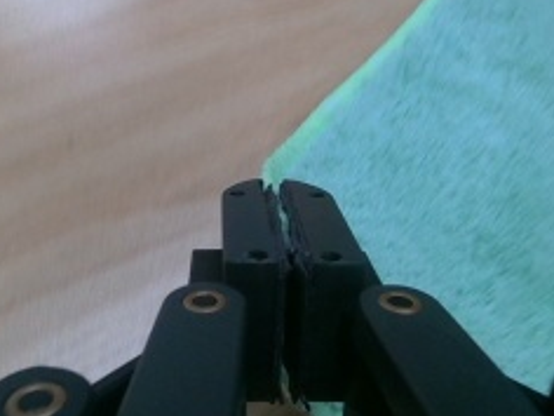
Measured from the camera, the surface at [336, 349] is 3 inches away.
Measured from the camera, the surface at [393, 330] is 3 inches away.
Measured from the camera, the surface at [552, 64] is 7 inches away.
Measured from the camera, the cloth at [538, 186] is 6 inches away.
